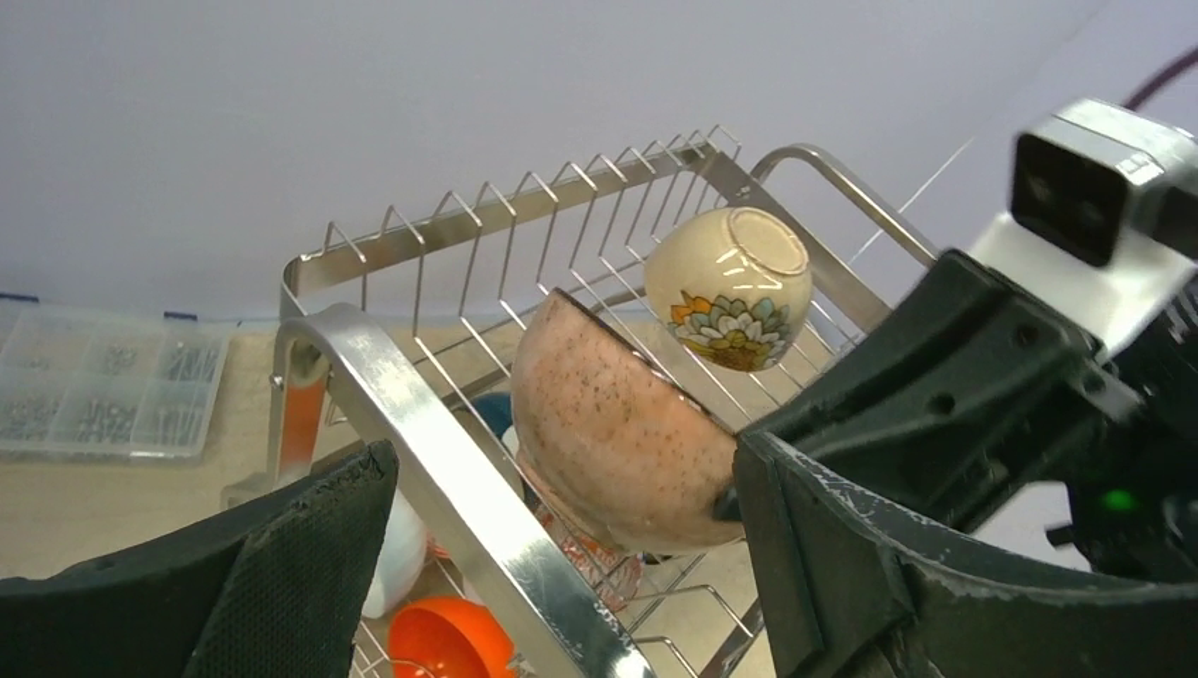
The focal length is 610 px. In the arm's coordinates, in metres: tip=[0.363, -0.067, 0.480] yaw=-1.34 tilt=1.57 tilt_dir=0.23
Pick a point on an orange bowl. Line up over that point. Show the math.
Orange bowl: at (447, 639)
Spot straight below the gripper: (513, 534)
Gap right in the image ≈ 0.037 m (measured parallel to the ground, though from here the point appears left of the landing spot)
Gap up in the image ≈ 0.056 m (measured parallel to the ground, though from here the point appears below the landing spot)
Image right, in the arm's axes = (cos(yaw), sin(yaw)) = (cos(-1.34), sin(-1.34)) = (0.229, -0.973)
Image up, in the arm's axes = (-sin(yaw), cos(yaw)) = (0.973, 0.229)
Move = gap right × image right + gap up × image up = 0.037 × (0.229, -0.973) + 0.056 × (0.973, 0.229) = (0.063, -0.023) m
New position = tip + move = (0.363, -0.067) + (0.063, -0.023) = (0.426, -0.090) m
Distance to move = √(0.063² + (-0.023)²) = 0.067 m
Lined up already (within 0.02 m)? 0.067 ≥ 0.02, so no
